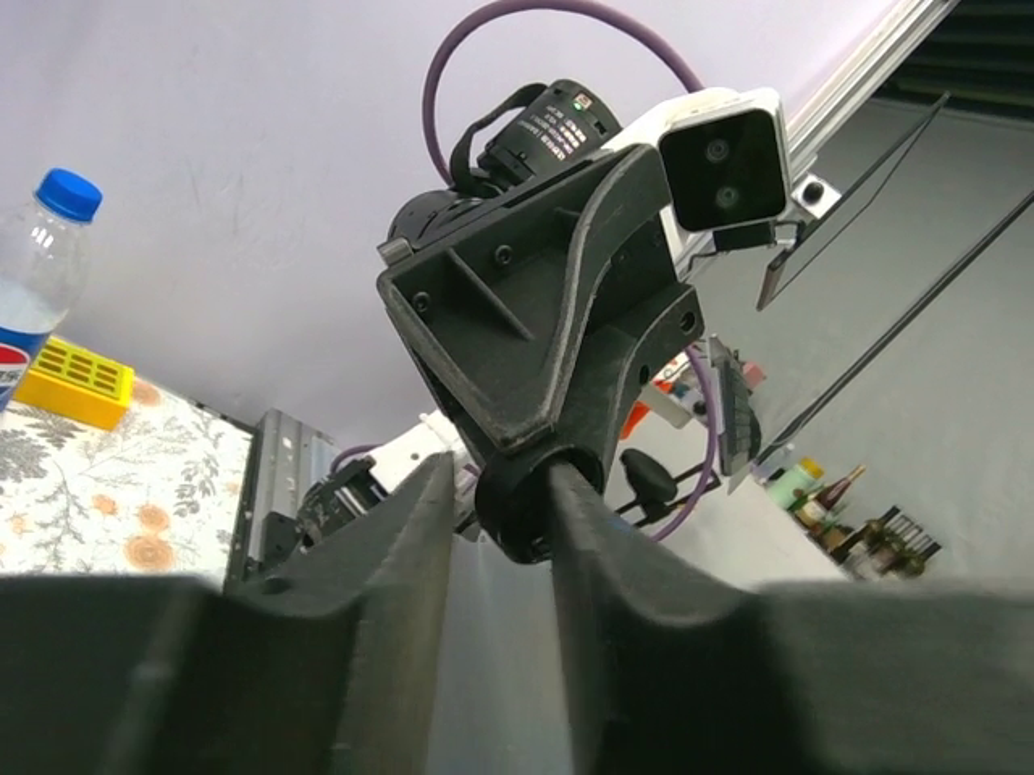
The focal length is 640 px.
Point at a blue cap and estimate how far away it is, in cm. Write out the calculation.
Pixel: (70, 194)
Opposite edges: (59, 213), (80, 177)
Size in the image = √((80 − 59)² + (213 − 177)²) = 42 px
True size ≈ 2.6 cm
Depth = focal length × true size / size in the image = 640 × 2.6 / 42 = 39.6 cm
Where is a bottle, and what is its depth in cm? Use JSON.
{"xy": [44, 259], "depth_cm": 37.9}
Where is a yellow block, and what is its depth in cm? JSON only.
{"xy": [73, 383], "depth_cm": 54.9}
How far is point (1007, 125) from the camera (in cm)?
347.9
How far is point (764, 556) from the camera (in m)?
2.656
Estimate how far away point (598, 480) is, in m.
0.154
